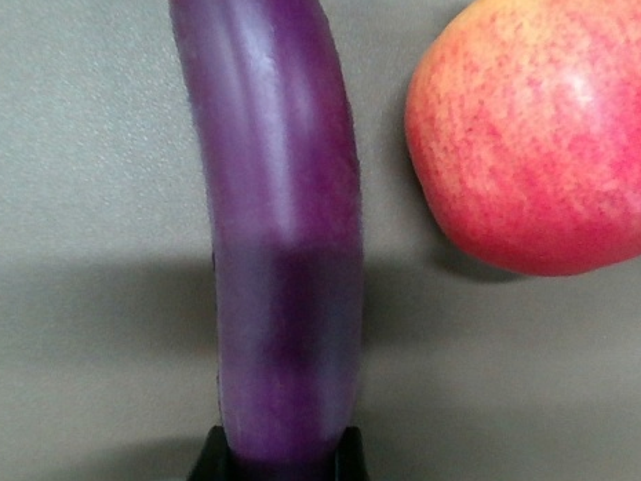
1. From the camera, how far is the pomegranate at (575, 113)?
around 4.5 inches
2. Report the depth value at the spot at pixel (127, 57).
around 6.1 inches
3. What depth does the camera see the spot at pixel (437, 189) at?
around 5.5 inches
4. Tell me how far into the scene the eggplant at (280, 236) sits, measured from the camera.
around 4.6 inches
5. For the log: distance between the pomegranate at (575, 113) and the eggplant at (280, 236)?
around 2.7 inches
